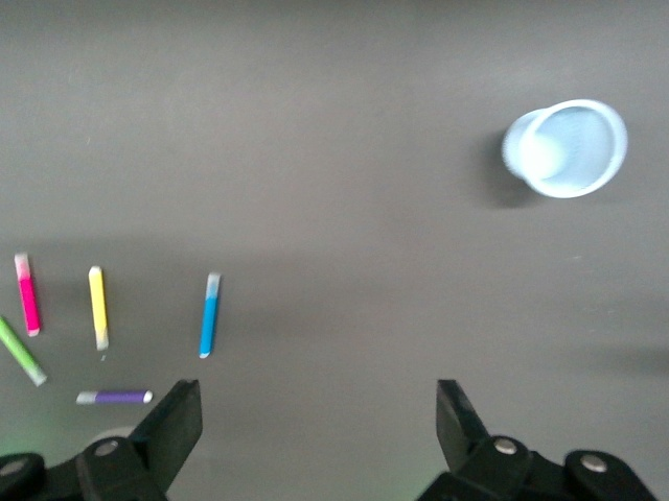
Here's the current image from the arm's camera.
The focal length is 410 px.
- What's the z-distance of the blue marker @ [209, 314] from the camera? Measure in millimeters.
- Maybe 585 mm.
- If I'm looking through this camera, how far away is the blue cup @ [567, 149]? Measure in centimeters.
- About 45.3 cm from the camera.
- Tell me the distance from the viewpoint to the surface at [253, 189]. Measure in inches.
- It's 20.9 in away.
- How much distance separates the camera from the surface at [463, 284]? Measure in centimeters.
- I'd say 52.6 cm.
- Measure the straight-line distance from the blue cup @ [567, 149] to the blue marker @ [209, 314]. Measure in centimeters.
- I'd say 50.7 cm.
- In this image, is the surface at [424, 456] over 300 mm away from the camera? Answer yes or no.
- Yes.
